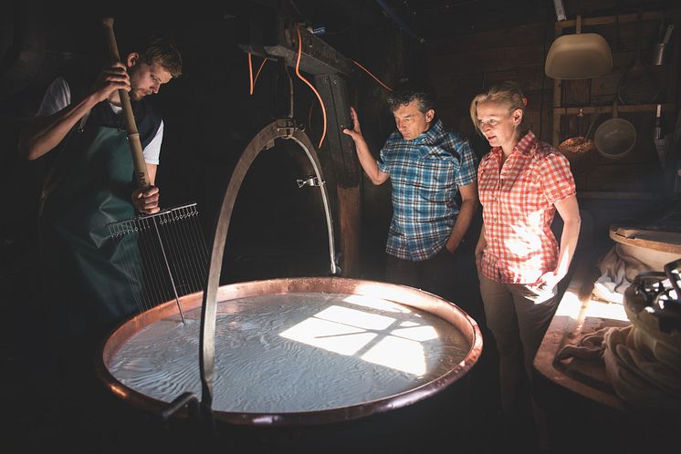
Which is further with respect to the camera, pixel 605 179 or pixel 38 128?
pixel 605 179

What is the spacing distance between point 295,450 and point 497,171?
197 centimetres

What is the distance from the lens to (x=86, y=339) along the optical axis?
7.86ft

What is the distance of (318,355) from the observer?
1.93 metres

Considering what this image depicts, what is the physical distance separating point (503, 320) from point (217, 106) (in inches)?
141

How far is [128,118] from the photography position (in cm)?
195

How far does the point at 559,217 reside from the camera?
135 inches

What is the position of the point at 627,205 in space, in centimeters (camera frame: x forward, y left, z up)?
(344, -228, 17)

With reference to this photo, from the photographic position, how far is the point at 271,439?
48.3 inches

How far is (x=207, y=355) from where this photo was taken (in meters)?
1.19

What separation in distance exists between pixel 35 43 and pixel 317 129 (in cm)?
235

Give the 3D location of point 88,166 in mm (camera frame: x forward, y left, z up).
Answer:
(2340, 1366, 329)

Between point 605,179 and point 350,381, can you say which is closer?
point 350,381

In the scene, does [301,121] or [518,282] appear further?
[301,121]

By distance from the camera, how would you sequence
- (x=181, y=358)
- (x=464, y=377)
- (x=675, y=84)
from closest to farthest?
(x=464, y=377)
(x=181, y=358)
(x=675, y=84)

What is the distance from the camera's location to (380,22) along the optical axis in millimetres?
3625

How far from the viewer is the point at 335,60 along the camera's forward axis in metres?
2.81

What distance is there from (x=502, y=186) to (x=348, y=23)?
2048 mm

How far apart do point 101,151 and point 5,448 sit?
6.86ft

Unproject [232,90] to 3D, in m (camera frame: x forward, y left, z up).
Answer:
(4.59, 1.15, 1.45)

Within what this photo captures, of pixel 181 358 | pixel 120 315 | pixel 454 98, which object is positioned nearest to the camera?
pixel 181 358

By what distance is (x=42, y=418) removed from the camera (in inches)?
122

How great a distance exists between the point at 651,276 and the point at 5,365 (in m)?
4.59
